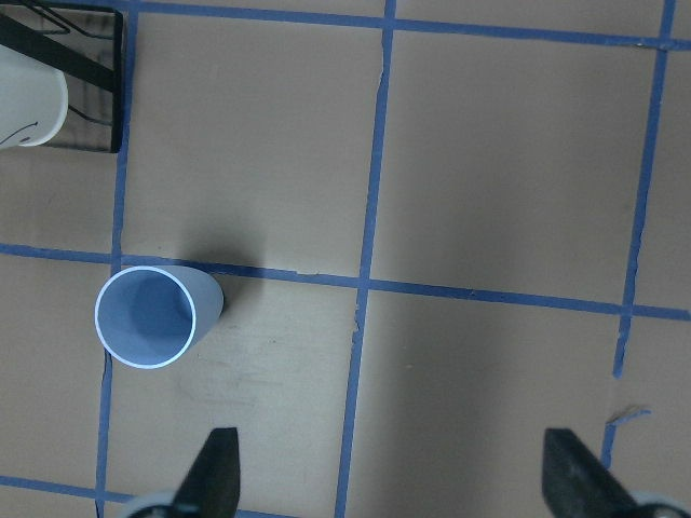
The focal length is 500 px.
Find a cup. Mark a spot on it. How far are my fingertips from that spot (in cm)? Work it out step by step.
Where the fingertips would meet: pixel (387, 440), depth: about 16.0 cm
Cup: pixel (154, 312), depth: about 45.3 cm
Ahead = object depth - fingertip depth = 45.3 - 16.0 = 29.3 cm
Right of the fingertips: about -18.9 cm
Down from the fingertips: about -0.9 cm
Total distance = sqrt(ahead^2 + right^2 + down^2) = sqrt(29.3^2 + (-18.9)^2 + (-0.9)^2) = 34.9 cm
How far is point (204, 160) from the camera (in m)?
0.470
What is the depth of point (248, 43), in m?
0.460
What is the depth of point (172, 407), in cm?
48.8
